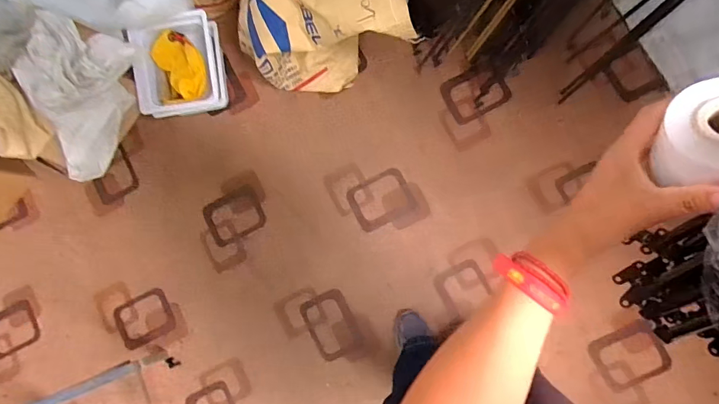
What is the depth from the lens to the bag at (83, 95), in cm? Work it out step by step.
Edges: (131, 44), (70, 178)
Actual size parallel to the image plane ≈ 38.0 cm
Size in the image = √((131 − 70)² + (178 − 44)²) = 147 px
Focal length ≈ 410 px
Depth = focal length × actual size / size in the image = 410 × 38.0 / 147 = 106.0 cm
